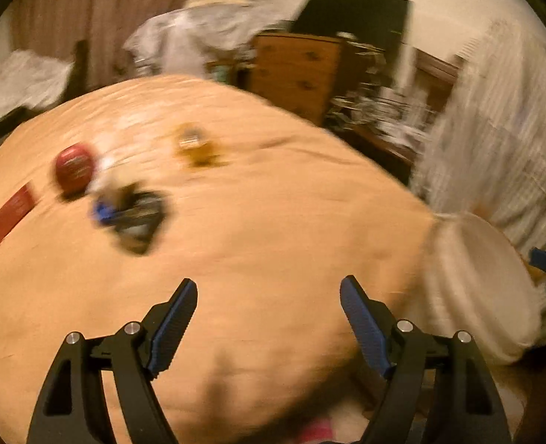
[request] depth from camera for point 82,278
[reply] ~0.151 metres.
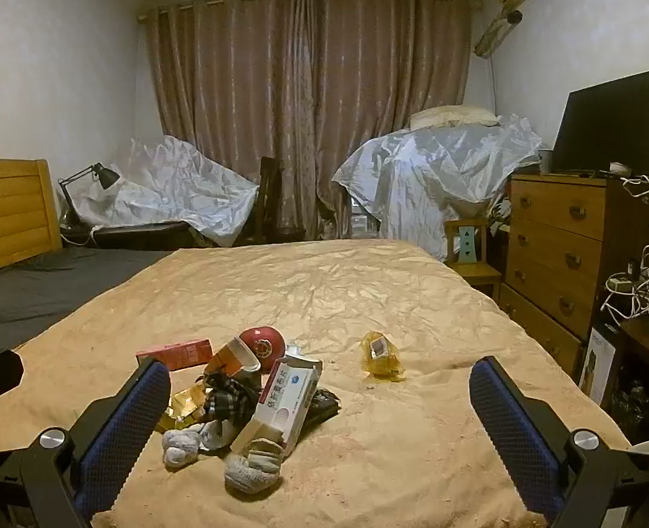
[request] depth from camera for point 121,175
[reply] ~2.075 metres.
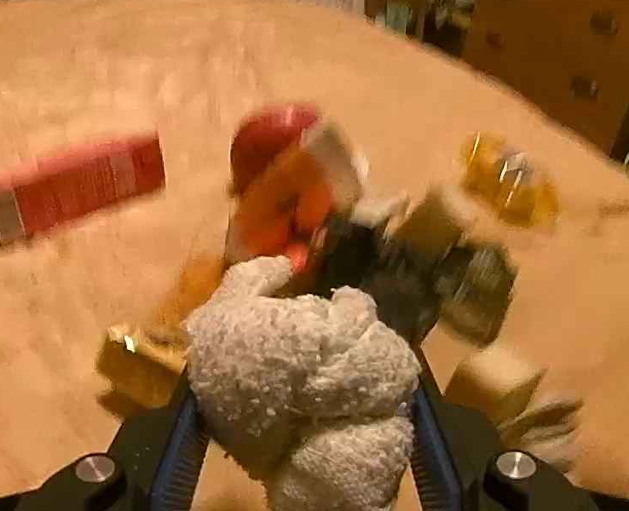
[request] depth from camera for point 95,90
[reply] ~0.519 metres.
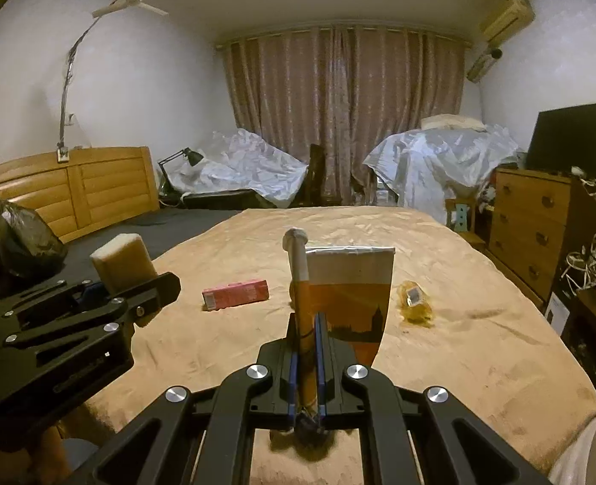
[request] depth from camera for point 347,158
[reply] ~2.436 metres.
